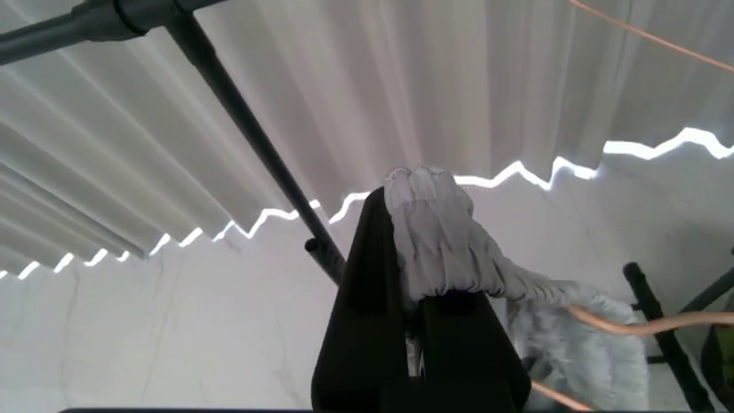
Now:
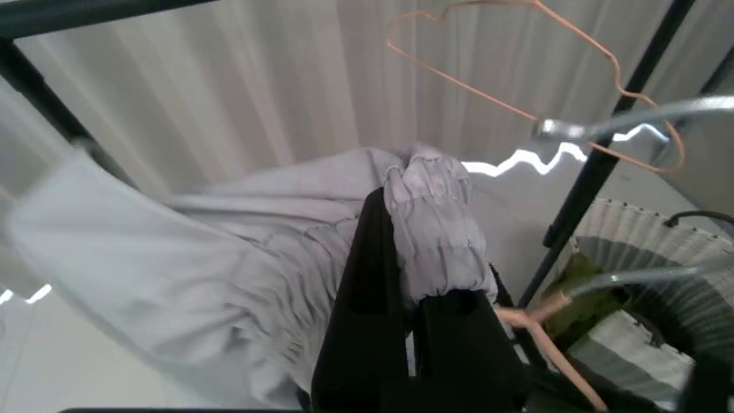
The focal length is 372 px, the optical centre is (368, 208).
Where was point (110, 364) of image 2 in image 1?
[240, 314]
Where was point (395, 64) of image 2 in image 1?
[542, 28]
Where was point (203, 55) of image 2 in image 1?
[336, 27]
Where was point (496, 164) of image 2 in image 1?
[653, 145]
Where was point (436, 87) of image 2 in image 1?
[590, 53]
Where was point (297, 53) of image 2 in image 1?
[431, 19]
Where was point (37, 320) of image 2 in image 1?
[186, 268]
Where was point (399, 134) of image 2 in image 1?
[535, 109]
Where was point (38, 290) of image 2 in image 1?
[187, 243]
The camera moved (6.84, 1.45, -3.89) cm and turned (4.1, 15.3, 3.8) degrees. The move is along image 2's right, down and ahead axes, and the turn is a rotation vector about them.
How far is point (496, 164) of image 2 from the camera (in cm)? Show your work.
Same point in image 1: (653, 145)
Lens distortion: small
Corrected for the turn = (653, 145) rotated by (-4.1, -15.3, -3.8) degrees = (515, 166)
Parallax in x = 515 - 496 = 19 px
Pixels from centre = 515 - 368 = 147 px
Depth = (focal length * move right - pixels from centre * move ahead) / parallax = (372 * 6.84 - 147 * (-3.89)) / 19 = (2544.48 - (-571.83)) / 19 = 3116.31 / 19 = 164.0 cm
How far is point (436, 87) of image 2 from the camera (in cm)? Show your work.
Same point in image 1: (590, 53)
Lens distortion: small
Corrected for the turn = (590, 53) rotated by (-4.1, -15.3, -3.8) degrees = (460, 88)
Parallax in x = 460 - 436 = 24 px
Pixels from centre = 460 - 368 = 92 px
Depth = (focal length * move right - pixels from centre * move ahead) / parallax = (372 * 6.84 - 92 * (-3.89)) / 24 = (2544.48 - (-357.88)) / 24 = 2902.36 / 24 = 120.9 cm
